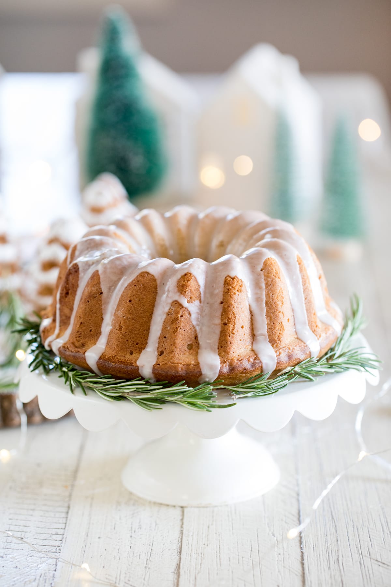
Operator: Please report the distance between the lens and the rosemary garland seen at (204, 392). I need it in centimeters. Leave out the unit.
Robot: 77.1
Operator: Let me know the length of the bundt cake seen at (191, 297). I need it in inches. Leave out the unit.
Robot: 8.4
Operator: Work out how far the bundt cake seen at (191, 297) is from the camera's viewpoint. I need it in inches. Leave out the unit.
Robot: 31.3
